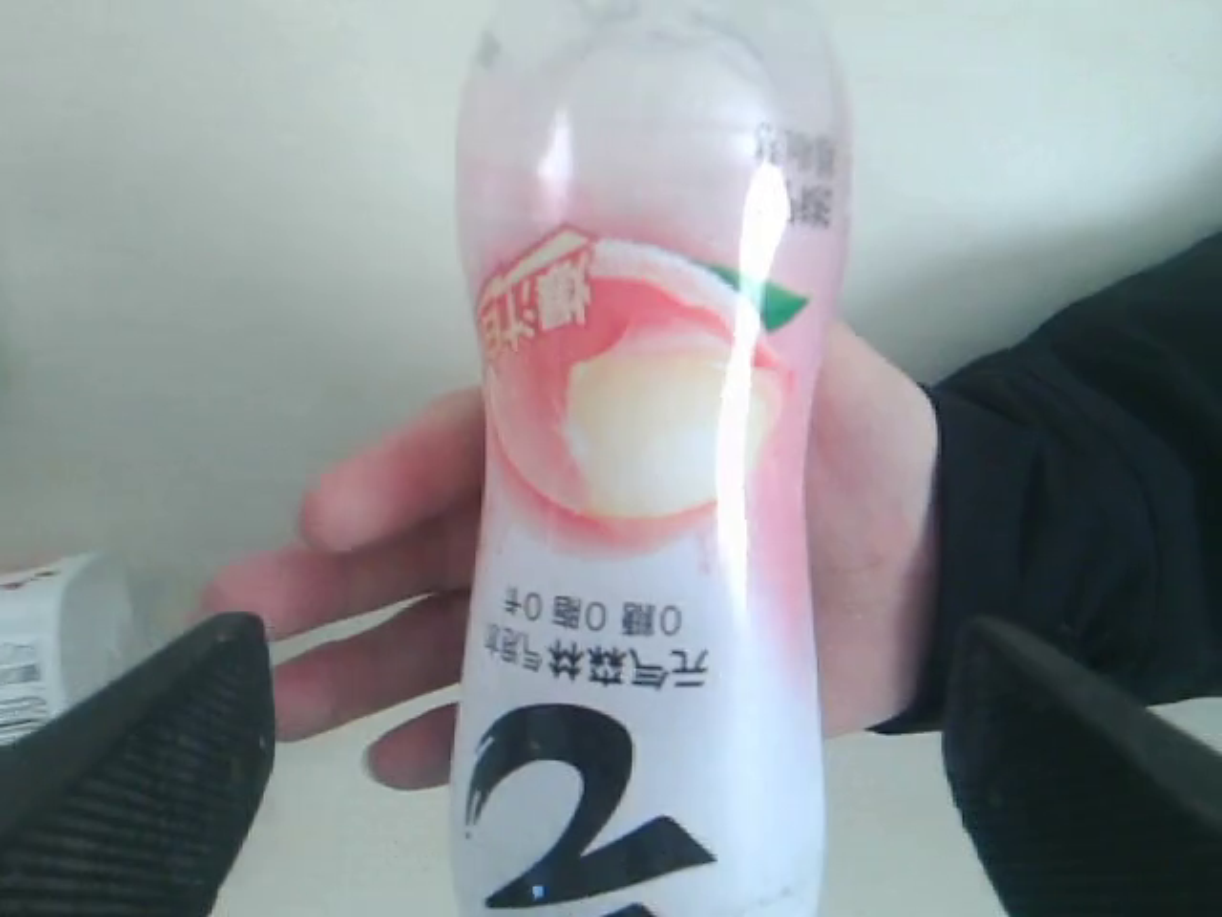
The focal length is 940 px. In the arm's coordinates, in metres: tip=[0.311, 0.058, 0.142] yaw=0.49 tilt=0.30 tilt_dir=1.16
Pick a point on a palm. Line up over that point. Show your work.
Palm: at (384, 518)
Going straight down, the gripper lands at: (619, 687)
Gap right in the picture ≈ -0.027 m
Gap up in the picture ≈ 0.009 m
Picture right, in the arm's axes = (cos(yaw), sin(yaw)) = (cos(0.49), sin(0.49)) = (0.882, 0.471)
Picture up, in the arm's axes = (-sin(yaw), cos(yaw)) = (-0.471, 0.882)
Move = gap right × picture right + gap up × picture up = -0.027 × (0.882, 0.471) + 0.009 × (-0.471, 0.882) = (-0.028, -0.005) m
Goal = tip + move = (0.311, 0.058) + (-0.028, -0.005) = (0.283, 0.053) m
Distance to move = √((-0.028)² + (-0.005)²) = 0.028 m
Already lined up (within 0.02 m)? 0.028 ≥ 0.02, so no
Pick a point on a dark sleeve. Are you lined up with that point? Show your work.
Dark sleeve: at (1089, 497)
Going straight down, the gripper lands at: (619, 687)
Gap right in the picture ≈ 0.111 m
Gap up in the picture ≈ 0.008 m
Picture right, in the arm's axes = (cos(yaw), sin(yaw)) = (cos(0.49), sin(0.49)) = (0.882, 0.471)
Picture up, in the arm's axes = (-sin(yaw), cos(yaw)) = (-0.471, 0.882)
Move = gap right × picture right + gap up × picture up = 0.111 × (0.882, 0.471) + 0.008 × (-0.471, 0.882) = (0.094, 0.059) m
Goal = tip + move = (0.311, 0.058) + (0.094, 0.059) = (0.405, 0.117) m
Distance to move = √(0.094² + 0.059²) = 0.111 m
Lined up (within 0.02 m)? 0.111 ≥ 0.02, so no
